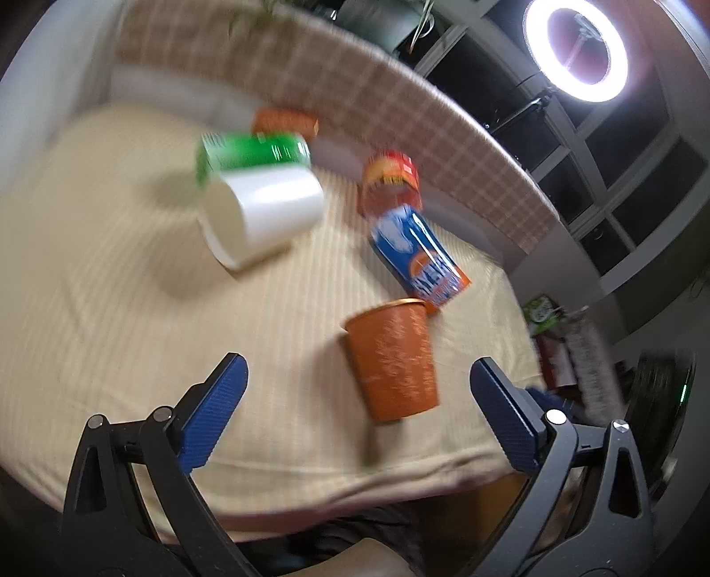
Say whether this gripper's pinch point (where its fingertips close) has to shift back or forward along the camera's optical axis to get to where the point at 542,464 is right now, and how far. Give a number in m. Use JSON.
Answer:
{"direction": "back", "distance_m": 0.083}

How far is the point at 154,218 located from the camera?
189 mm

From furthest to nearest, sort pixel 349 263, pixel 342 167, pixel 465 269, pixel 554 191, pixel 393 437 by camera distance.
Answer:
pixel 554 191 > pixel 465 269 > pixel 342 167 > pixel 349 263 > pixel 393 437

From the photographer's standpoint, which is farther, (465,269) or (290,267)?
(465,269)

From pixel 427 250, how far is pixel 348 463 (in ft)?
0.73

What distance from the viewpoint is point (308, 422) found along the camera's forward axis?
0.17m

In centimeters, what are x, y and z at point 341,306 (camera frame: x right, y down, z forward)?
(-1.4, 2.4, 25.6)

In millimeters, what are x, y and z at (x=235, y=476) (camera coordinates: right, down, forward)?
(-74, 121, 126)

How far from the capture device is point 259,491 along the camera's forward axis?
12.7 centimetres

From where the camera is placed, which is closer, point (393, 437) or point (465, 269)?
point (393, 437)

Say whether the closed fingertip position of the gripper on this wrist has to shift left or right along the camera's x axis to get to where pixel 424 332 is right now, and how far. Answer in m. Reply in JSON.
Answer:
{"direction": "right", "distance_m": 0.052}

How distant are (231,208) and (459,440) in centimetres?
29.8

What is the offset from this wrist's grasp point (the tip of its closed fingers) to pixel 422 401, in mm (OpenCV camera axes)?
(48, 51, 48)

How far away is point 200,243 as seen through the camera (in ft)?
0.68

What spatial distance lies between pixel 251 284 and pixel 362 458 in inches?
6.51

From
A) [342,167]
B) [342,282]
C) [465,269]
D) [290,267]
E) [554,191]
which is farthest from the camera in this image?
[554,191]

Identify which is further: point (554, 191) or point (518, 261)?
point (554, 191)

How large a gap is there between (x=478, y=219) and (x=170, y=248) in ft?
1.71

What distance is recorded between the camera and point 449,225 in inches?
20.14

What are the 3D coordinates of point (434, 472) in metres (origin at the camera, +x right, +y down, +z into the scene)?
(0.070, 0.171, 0.195)

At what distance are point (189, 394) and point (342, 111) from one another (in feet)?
1.24

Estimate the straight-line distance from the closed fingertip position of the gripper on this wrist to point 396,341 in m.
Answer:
0.07

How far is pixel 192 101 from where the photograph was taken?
11.05 inches

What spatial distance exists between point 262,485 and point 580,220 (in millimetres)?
2239

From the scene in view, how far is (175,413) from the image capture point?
0.210 ft

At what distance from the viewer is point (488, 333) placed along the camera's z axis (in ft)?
1.24

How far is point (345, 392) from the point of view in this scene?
0.678ft
